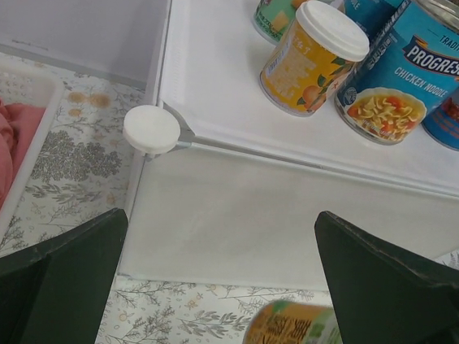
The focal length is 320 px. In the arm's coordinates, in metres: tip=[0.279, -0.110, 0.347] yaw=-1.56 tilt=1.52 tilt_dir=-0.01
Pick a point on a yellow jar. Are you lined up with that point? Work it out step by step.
Yellow jar: at (323, 44)
Spot straight below the gripper: (126, 341)
Offset right in the picture ≈ 0.070 m
Offset up in the picture ≈ 0.145 m
Picture right, in the arm's axes = (cos(yaw), sin(yaw)) = (cos(-1.56), sin(-1.56)) = (0.011, -1.000)
Picture up, in the arm's axes = (-sin(yaw), cos(yaw)) = (1.000, 0.011)
Move = offset right · picture right + offset up · picture up = 0.070 · (0.011, -1.000) + 0.145 · (1.000, 0.011) = (0.146, -0.068) m
Target = tip + move = (0.279, -0.110) + (0.146, -0.068) = (0.425, -0.178) m
Distance to move = √(0.146² + (-0.068)²) = 0.161 m
Lined up (within 0.02 m)? 0.161 ≥ 0.02, so no
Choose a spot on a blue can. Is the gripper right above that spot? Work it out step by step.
Blue can: at (426, 52)
Spot straight below the gripper: (126, 341)
Offset right in the picture ≈ 0.152 m
Offset up in the picture ≈ 0.150 m
Picture right, in the arm's axes = (cos(yaw), sin(yaw)) = (cos(-1.56), sin(-1.56)) = (0.011, -1.000)
Picture up, in the arm's axes = (-sin(yaw), cos(yaw)) = (1.000, 0.011)
Move = offset right · picture right + offset up · picture up = 0.152 · (0.011, -1.000) + 0.150 · (1.000, 0.011) = (0.152, -0.150) m
Target = tip + move = (0.279, -0.110) + (0.152, -0.150) = (0.431, -0.260) m
Distance to move = √(0.152² + (-0.150)²) = 0.214 m
Lined up (within 0.02 m)? 0.214 ≥ 0.02, so no
